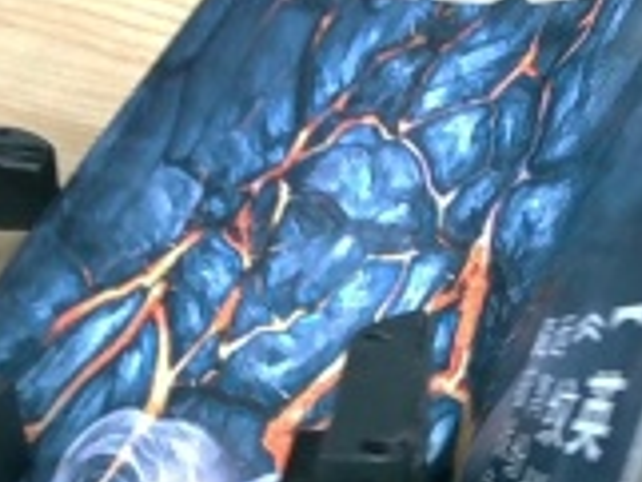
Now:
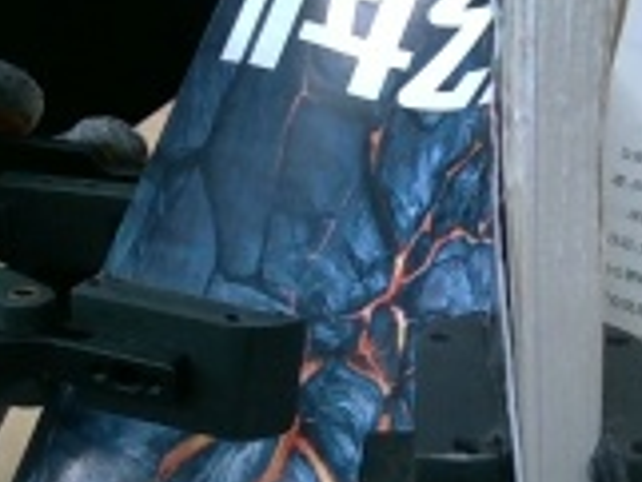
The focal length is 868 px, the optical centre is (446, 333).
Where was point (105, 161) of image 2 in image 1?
moved
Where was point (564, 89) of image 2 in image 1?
moved
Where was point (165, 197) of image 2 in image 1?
moved
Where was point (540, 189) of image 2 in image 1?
moved
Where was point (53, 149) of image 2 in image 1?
moved
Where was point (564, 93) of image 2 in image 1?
moved
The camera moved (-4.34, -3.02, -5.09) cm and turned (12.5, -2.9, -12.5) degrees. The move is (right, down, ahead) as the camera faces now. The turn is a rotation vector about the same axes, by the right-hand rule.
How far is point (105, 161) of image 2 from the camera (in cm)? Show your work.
Same point in image 1: it moved, so can't triangulate
Depth by eye: about 21.7 cm
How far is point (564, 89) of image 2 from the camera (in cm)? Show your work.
Same point in image 1: it moved, so can't triangulate
Depth by eye: about 7.6 cm
